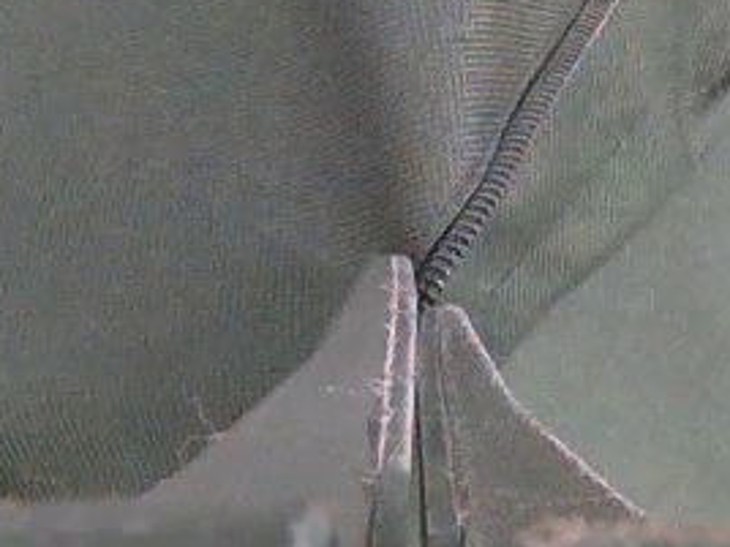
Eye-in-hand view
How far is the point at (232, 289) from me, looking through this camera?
The point at (232, 289) sits about 191 millimetres away.
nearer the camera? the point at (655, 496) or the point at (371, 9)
The point at (371, 9), by the look of it.
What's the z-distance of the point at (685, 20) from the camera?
210 millimetres or so.
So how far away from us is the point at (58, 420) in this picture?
191 millimetres.
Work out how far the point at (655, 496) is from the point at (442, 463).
Straight line: 172 millimetres.
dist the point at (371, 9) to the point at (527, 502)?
Around 124 millimetres, point to point.
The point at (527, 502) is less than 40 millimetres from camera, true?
no
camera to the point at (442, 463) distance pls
I'd say 91 millimetres.
